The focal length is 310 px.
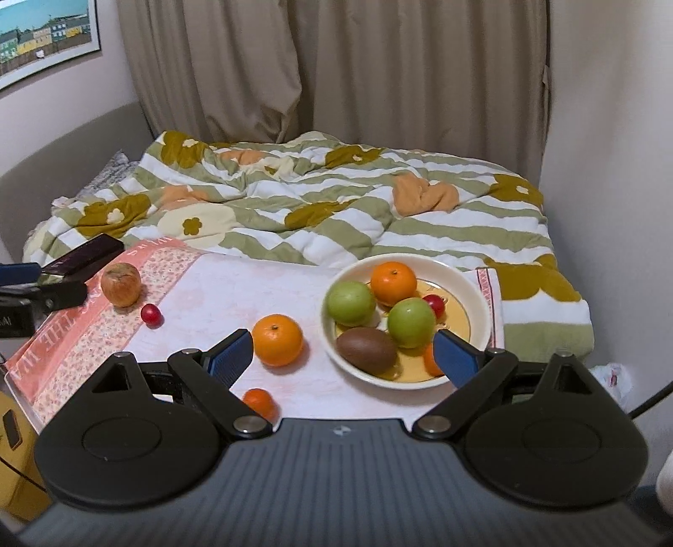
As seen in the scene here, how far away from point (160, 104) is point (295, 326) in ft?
5.83

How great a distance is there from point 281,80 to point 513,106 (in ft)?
3.41

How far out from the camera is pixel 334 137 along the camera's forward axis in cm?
145.4

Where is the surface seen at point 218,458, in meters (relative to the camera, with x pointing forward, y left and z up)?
(0.045, 0.022, -0.036)

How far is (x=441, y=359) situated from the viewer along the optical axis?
0.12 metres

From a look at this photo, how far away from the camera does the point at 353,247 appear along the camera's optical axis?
770 millimetres

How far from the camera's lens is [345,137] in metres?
1.47

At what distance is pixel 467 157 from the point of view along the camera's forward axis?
4.463ft

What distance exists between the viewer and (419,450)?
49mm

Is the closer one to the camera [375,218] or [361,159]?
[375,218]

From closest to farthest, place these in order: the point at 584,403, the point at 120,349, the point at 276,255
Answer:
1. the point at 584,403
2. the point at 120,349
3. the point at 276,255

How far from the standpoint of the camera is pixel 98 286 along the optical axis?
1.465 feet

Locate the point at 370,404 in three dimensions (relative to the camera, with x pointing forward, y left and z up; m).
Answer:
(0.293, -0.030, -0.147)

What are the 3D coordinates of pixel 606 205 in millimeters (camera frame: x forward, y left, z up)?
(634, -738, 150)

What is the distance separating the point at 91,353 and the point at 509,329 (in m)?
0.67

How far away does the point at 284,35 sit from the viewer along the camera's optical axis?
1.08m

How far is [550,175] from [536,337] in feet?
2.95

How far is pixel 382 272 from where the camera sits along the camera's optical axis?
37.7 cm

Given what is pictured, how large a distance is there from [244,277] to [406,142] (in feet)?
3.95

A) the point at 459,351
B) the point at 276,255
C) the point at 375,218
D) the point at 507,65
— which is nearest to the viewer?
the point at 459,351

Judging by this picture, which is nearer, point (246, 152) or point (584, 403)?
point (584, 403)

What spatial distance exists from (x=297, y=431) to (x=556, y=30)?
4.652 feet

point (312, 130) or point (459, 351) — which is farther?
point (312, 130)
